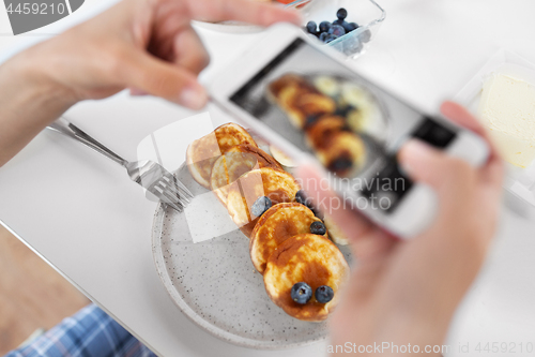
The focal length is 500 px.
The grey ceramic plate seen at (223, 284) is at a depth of 48.7 cm.
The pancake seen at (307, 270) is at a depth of 46.5 cm.
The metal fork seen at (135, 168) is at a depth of 53.3 cm.
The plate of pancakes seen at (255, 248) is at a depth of 48.2 cm.
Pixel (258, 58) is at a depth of 40.5 cm.
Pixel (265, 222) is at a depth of 48.8 cm.
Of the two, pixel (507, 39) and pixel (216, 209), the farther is pixel (507, 39).
